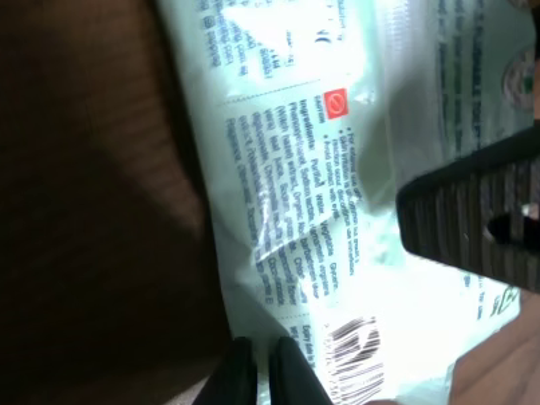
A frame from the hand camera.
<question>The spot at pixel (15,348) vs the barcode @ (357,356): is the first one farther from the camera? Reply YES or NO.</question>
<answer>NO</answer>
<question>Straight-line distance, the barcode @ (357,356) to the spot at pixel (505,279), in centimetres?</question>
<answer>about 3.7 cm</answer>
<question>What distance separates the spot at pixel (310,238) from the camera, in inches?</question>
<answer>about 3.5 in</answer>
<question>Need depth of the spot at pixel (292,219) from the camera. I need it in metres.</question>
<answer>about 0.086 m</answer>
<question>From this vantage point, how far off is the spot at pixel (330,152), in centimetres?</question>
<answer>about 8.6 cm</answer>
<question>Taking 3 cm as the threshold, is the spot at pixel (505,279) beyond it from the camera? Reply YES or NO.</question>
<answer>YES</answer>
